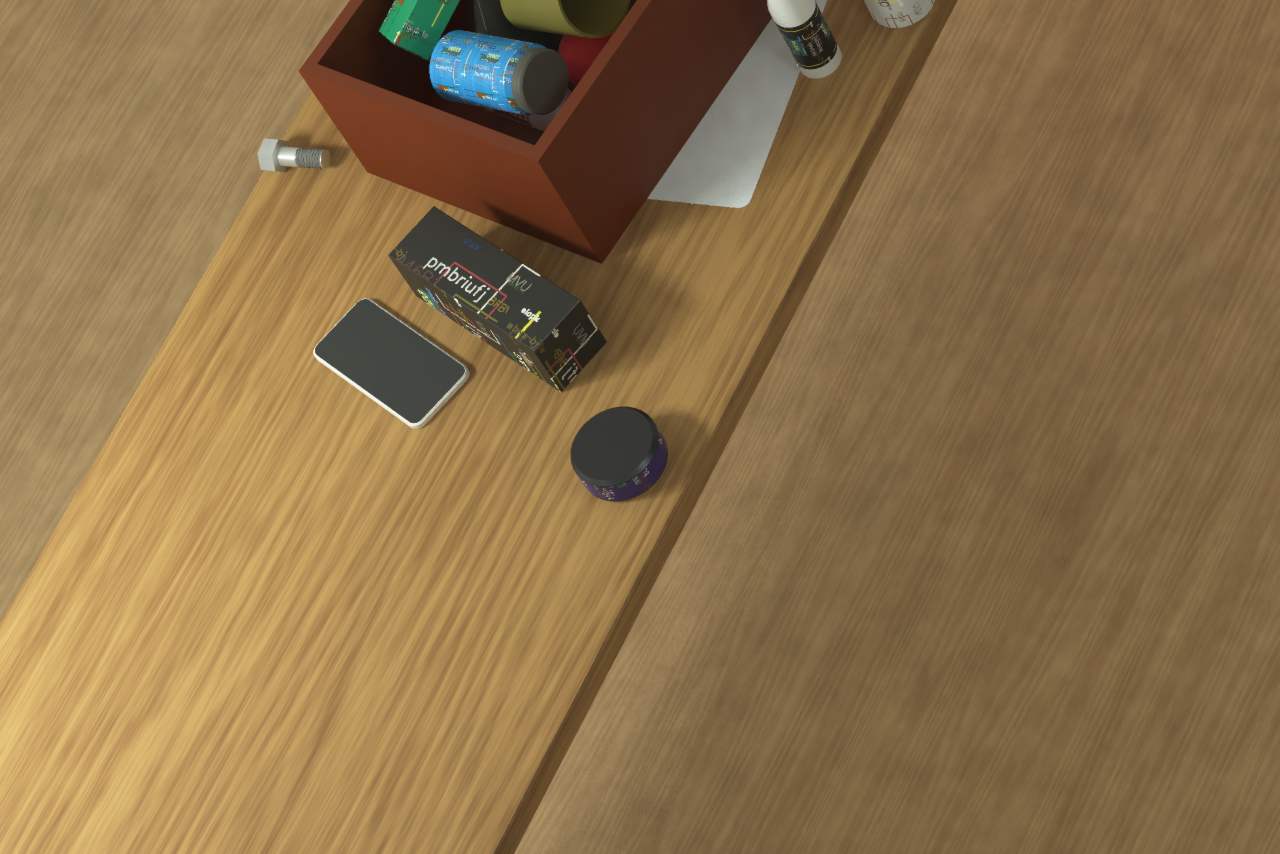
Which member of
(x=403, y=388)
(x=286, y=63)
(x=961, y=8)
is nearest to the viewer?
(x=403, y=388)

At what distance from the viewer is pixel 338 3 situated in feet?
18.157

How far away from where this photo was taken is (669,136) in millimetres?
4110

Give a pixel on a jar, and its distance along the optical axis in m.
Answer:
(498, 73), 4.006 m

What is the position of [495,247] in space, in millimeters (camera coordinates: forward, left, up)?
(4050, 135, 168)

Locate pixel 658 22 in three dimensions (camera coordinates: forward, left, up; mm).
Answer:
(4035, -17, 377)

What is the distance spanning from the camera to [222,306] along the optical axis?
422.7 centimetres

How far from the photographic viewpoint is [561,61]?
4.019 m

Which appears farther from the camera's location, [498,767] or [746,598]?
[746,598]

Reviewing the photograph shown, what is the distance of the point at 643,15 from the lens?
13.166ft

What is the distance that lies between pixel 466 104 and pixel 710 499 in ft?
2.674

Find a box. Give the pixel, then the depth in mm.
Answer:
(498,298), 4016 mm

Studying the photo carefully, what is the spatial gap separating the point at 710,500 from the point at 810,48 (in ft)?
3.108

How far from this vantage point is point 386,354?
4.112 metres

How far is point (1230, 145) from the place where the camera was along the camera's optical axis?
4931 mm

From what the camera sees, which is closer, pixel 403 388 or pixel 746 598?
pixel 403 388

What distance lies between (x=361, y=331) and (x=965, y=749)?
2.949 ft

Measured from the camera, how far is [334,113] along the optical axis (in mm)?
4165

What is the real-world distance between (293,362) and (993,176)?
116.4cm
